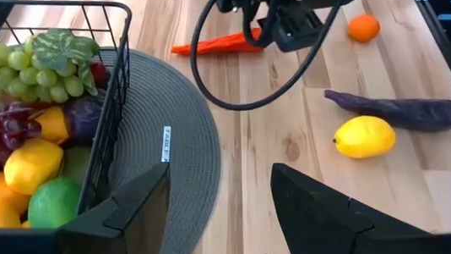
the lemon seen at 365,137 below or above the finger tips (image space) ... above
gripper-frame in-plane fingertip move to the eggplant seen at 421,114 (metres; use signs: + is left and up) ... [-0.260, -0.042]
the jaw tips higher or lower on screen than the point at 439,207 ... higher
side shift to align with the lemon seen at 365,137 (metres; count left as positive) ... -0.175
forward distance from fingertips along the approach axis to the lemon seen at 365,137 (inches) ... 7.5
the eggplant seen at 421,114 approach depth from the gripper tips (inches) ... 8.7
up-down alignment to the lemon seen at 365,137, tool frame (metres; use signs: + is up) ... -0.059
